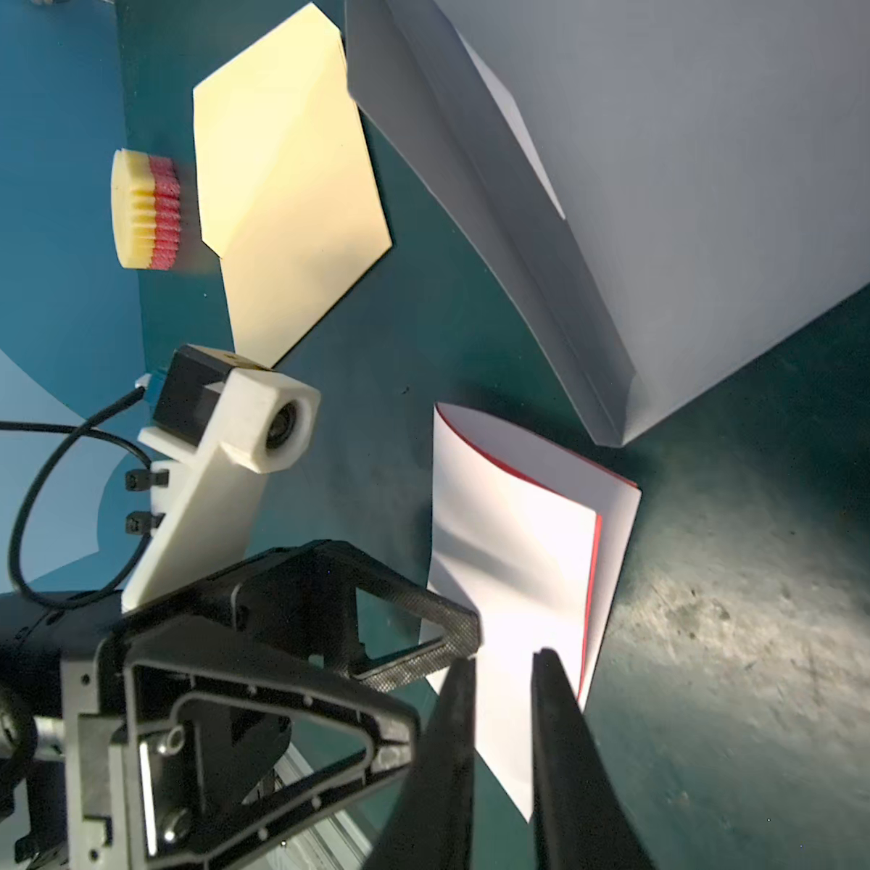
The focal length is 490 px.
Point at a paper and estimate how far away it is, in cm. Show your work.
Pixel: (295, 230)
Opposite edges: (249, 47), (316, 321)
Size in pixels = √((316 - 249)² + (321 - 47)²) = 282 px
Real size ≈ 17.9 cm
Distance from the camera = focal length × real size / size in pixels = 490 × 17.9 / 282 = 31.1 cm
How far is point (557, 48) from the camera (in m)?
0.155
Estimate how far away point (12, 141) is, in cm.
55.1
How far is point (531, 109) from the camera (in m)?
0.164
